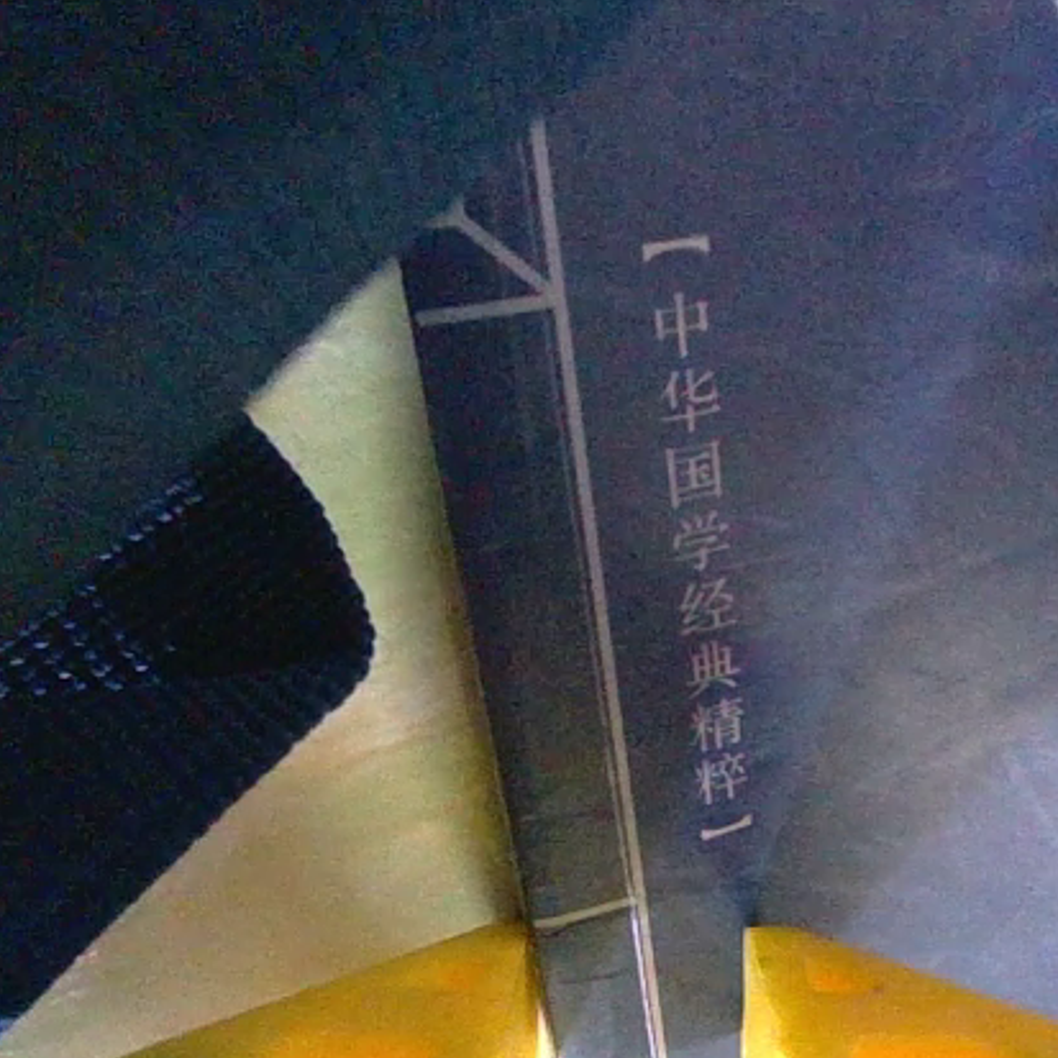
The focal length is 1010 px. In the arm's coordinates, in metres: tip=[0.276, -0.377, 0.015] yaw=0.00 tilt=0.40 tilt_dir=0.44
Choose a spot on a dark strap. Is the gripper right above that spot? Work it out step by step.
Dark strap: at (90, 728)
Spot straight below the gripper: (639, 913)
Offset right in the image ≈ -0.040 m
Offset up in the image ≈ 0.032 m
Image right, in the arm's axes = (cos(yaw), sin(yaw)) = (cos(0.00), sin(0.00)) = (1.000, 0.000)
Image up, in the arm's axes = (-sin(yaw), cos(yaw)) = (0.000, 1.000)
Move = offset right × image right + offset up × image up = -0.040 × (1.000, 0.000) + 0.032 × (0.000, 1.000) = (-0.040, 0.032) m
Target = tip + move = (0.276, -0.377) + (-0.040, 0.032) = (0.236, -0.345) m
Length of the move = √((-0.040)² + 0.032²) = 0.051 m
Lined up (within 0.02 m)? 0.051 ≥ 0.02, so no
